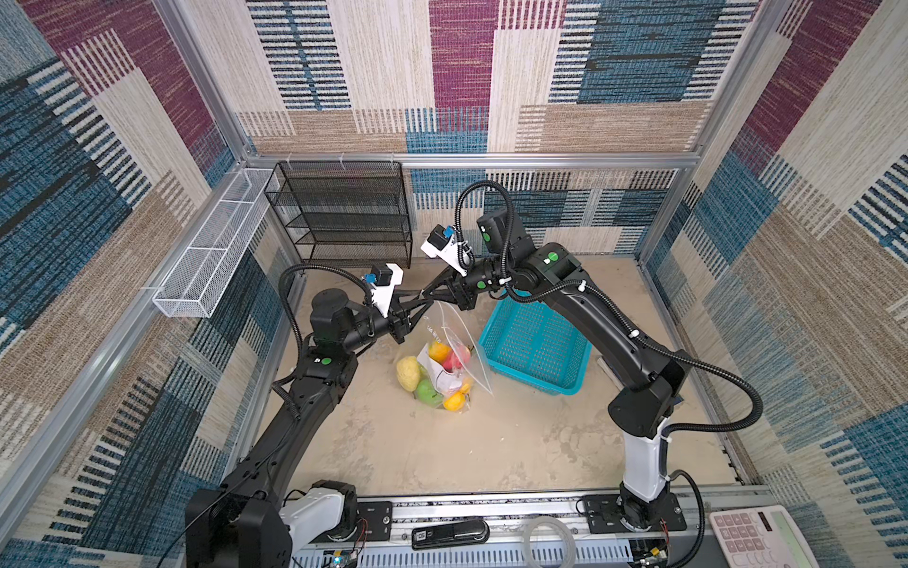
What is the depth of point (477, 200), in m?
1.096
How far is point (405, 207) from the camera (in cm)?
104.6
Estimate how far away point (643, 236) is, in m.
1.205
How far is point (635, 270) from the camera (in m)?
1.195
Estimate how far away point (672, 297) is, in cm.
111.6
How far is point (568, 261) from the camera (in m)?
0.541
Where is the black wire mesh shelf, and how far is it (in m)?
(328, 209), 1.106 m
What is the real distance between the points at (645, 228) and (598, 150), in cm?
36.6
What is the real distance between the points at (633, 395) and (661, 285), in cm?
82.2
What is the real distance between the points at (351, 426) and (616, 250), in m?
1.016
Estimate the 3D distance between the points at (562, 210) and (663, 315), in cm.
46.1
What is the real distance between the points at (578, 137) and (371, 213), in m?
0.636
